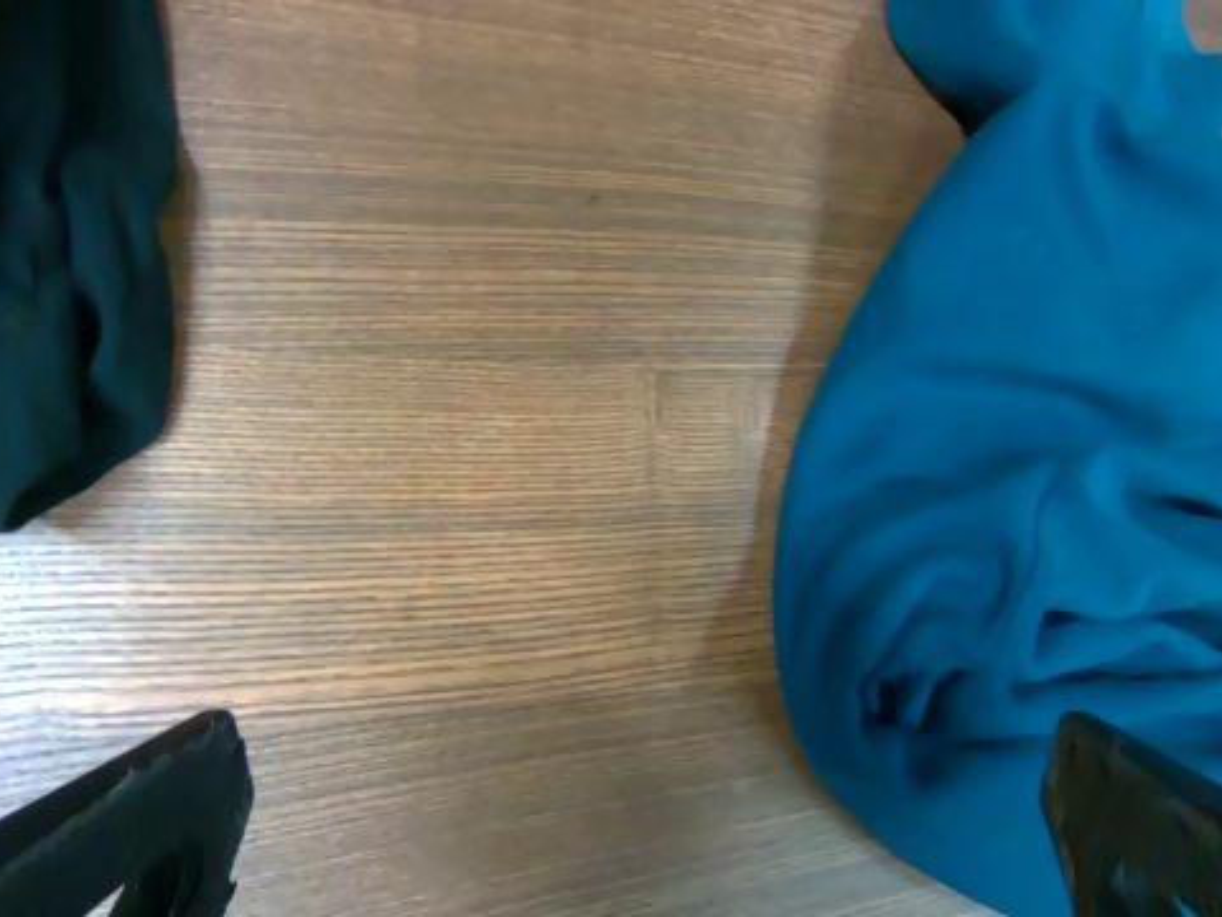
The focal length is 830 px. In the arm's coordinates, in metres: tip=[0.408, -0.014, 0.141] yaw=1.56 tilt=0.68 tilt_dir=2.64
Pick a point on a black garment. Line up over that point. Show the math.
Black garment: pixel (3, 306)
Spot straight below the gripper: (457, 638)
Offset right in the image ≈ -0.107 m
Offset up in the image ≈ 0.078 m
Image right, in the arm's axes = (cos(yaw), sin(yaw)) = (cos(1.56), sin(1.56)) = (0.011, 1.000)
Image up, in the arm's axes = (-sin(yaw), cos(yaw)) = (-1.000, 0.011)
Move = offset right · image right + offset up · image up = -0.107 · (0.011, 1.000) + 0.078 · (-1.000, 0.011) = (-0.079, -0.106) m
Target = tip + move = (0.408, -0.014) + (-0.079, -0.106) = (0.329, -0.120) m
Length of the move = √((-0.079)² + (-0.106)²) = 0.132 m
Already lined up (within 0.02 m)? 0.132 ≥ 0.02, so no
